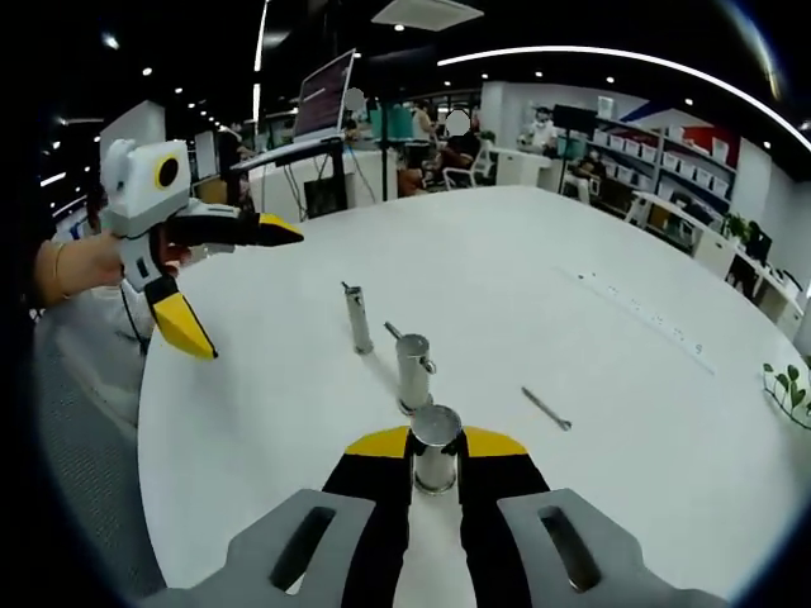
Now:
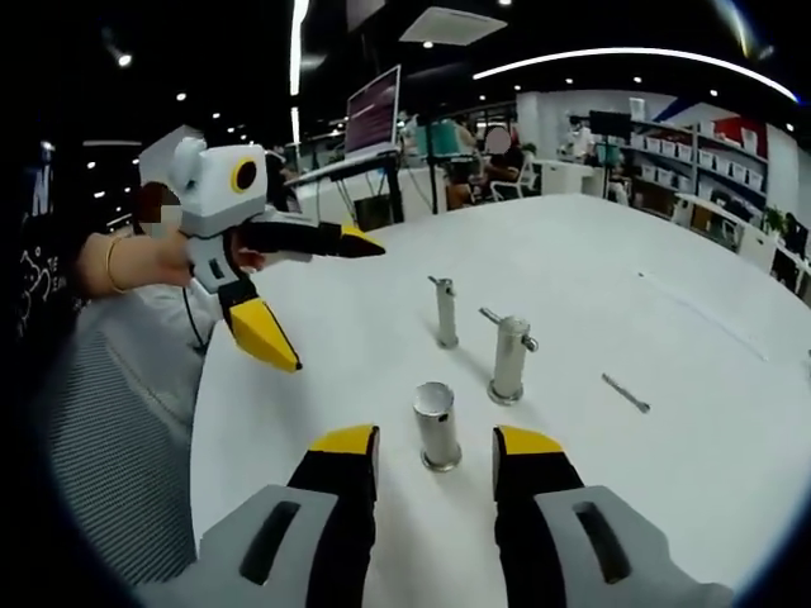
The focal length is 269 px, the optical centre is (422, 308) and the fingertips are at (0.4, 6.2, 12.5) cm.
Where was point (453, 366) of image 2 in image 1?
[367, 372]
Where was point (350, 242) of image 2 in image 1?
[269, 231]
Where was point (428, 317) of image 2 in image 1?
[345, 320]
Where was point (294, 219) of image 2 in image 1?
[218, 211]
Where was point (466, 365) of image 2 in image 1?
[380, 372]
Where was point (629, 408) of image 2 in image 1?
[549, 425]
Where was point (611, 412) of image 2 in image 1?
[527, 428]
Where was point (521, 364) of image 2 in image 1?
[425, 380]
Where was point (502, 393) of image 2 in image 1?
[409, 405]
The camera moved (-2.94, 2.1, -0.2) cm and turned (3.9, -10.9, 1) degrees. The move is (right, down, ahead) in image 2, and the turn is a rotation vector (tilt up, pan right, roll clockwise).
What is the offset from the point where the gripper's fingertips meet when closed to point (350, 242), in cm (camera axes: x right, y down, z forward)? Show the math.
Same point in image 1: (269, 231)
Lens distortion: too large to triangulate
Depth: about 22.6 cm
Right of the camera: about -6.4 cm
Down from the camera: about -5.8 cm
From the fingertips = (right, down, depth) - fingertips = (-6.4, -5.8, 22.6) - (0.4, 6.2, 12.5) = (-6.8, -12.0, 10.1) cm
Is that point where the fingertips would close? no
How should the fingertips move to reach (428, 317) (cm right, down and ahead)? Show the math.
Same point in image 1: (345, 320)
Lens distortion: too large to triangulate
Depth: about 27.9 cm
Right of the camera = (x - centre x) * depth / focal length = (428 - 422) * 27.9 / 269 = 0.6 cm
Down from the camera = (y - centre y) * depth / focal length = (317 - 308) * 27.9 / 269 = 0.9 cm
From the fingertips = (right, down, depth) - fingertips = (0.6, 0.9, 27.9) - (0.4, 6.2, 12.5) = (0.2, -5.3, 15.4) cm
Is that point where the fingertips would close? no
